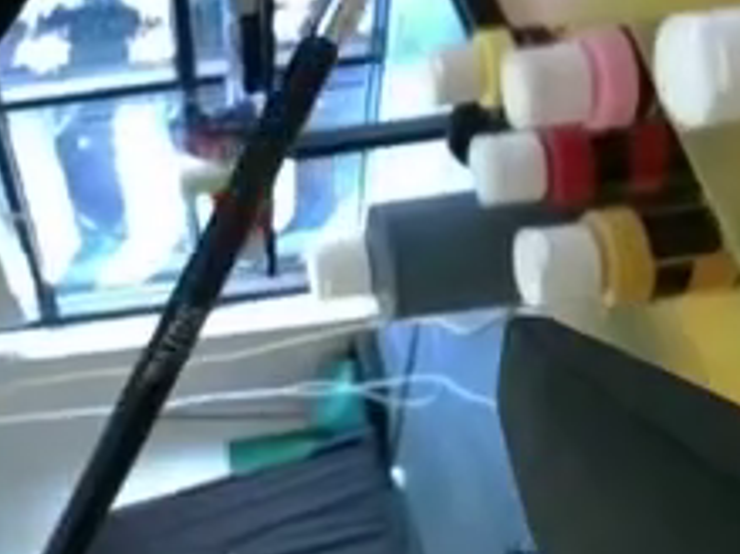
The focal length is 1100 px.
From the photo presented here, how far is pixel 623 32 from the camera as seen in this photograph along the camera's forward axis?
14.90 inches

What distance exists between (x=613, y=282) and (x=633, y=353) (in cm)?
16.0

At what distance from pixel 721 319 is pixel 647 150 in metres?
0.099

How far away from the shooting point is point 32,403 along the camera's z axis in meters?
5.038

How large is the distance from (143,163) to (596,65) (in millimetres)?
4243

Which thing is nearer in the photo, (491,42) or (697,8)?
(697,8)

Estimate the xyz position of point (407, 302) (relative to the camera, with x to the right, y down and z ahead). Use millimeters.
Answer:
(12, 9, 455)

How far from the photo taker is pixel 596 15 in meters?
0.393

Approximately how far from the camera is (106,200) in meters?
4.554

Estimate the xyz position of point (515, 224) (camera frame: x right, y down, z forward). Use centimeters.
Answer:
(5.5, -2.2, 45.8)

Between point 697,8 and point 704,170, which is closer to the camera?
point 704,170

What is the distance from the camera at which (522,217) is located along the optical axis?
0.460m

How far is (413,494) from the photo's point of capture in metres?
5.059

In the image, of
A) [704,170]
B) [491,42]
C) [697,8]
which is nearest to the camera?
[704,170]

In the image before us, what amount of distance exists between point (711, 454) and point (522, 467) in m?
0.028

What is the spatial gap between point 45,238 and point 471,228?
4.395m

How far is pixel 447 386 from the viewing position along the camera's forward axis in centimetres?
428.8

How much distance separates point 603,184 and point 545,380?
1.086 ft

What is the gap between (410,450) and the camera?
5.009 m

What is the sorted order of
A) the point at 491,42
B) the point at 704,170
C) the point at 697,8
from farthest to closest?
the point at 491,42, the point at 697,8, the point at 704,170

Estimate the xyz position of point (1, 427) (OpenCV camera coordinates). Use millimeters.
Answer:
(-1699, 706, 4915)

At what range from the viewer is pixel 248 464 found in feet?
17.705
